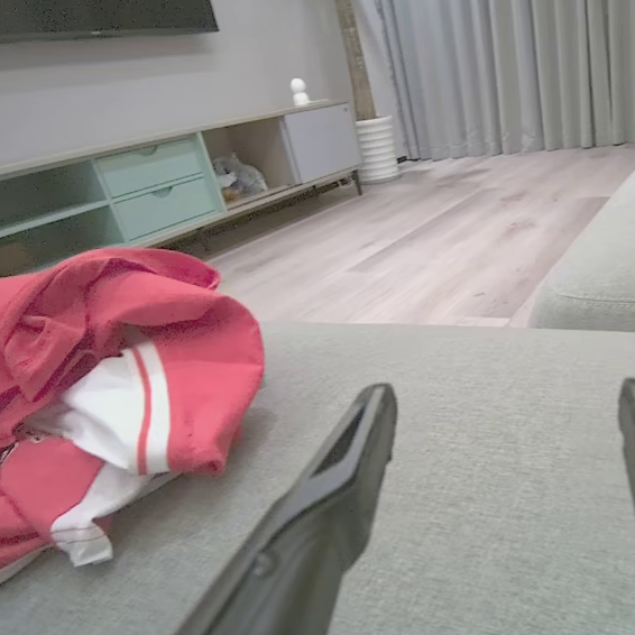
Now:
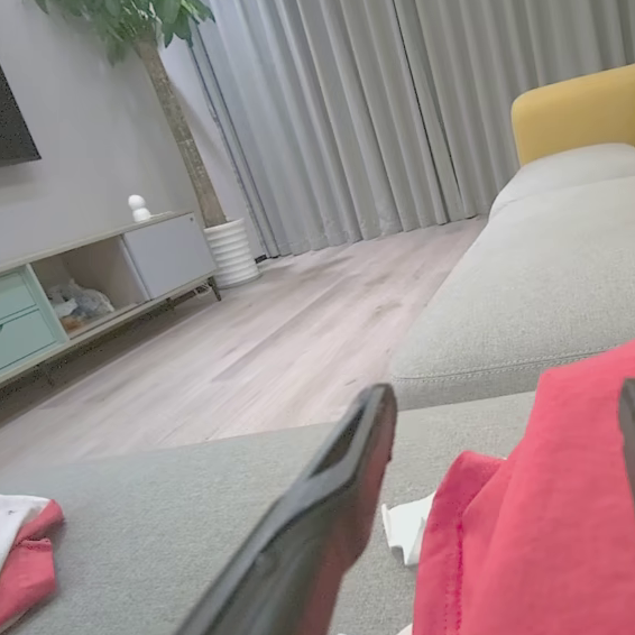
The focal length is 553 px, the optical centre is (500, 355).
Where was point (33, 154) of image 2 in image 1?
[212, 25]
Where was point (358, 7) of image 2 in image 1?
out of view
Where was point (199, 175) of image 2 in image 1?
[357, 66]
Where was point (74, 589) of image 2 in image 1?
[257, 442]
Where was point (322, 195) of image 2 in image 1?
[470, 102]
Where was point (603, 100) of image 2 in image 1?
out of view
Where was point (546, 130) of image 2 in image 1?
out of view
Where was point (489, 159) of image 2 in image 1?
out of view
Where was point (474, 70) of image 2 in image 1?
out of view
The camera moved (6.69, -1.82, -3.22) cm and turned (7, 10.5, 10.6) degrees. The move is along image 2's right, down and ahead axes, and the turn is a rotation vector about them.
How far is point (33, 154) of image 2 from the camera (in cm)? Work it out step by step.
Same point in image 1: (212, 25)
Lens distortion: too large to triangulate
Estimated depth: about 229.4 cm
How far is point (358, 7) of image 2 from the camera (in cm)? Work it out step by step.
Same point in image 1: out of view, so can't triangulate
Estimated depth: about 326.9 cm
